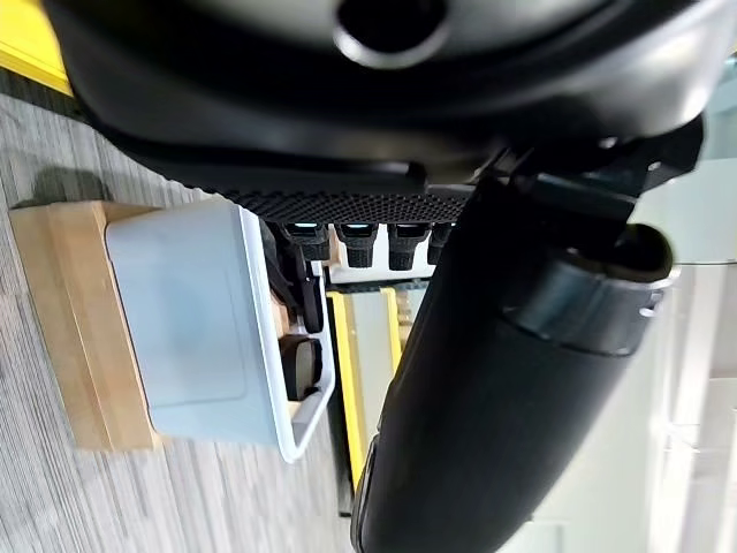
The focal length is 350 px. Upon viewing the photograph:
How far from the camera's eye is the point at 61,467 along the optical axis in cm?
67.3

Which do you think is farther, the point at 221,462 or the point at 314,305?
the point at 221,462

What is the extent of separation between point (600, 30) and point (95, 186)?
3.338 ft

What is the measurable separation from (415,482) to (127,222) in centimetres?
75.6

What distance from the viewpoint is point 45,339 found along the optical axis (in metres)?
0.663

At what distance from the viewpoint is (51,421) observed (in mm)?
661

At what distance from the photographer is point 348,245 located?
0.160m

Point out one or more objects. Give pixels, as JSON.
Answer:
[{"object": "box", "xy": [197, 334]}]

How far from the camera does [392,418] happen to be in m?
0.077

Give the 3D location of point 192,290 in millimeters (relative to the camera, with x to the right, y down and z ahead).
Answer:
(-346, -2, 632)

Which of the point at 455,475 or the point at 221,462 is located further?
the point at 221,462

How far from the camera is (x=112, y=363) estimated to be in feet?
2.247

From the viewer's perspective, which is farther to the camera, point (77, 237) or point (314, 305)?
point (314, 305)

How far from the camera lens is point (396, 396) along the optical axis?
76 mm

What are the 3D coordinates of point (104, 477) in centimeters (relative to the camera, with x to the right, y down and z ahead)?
(-61.3, 40.7, 76.3)

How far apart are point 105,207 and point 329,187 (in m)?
0.765

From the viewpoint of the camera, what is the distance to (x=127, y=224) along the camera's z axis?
2.089 feet

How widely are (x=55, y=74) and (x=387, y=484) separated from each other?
747 mm
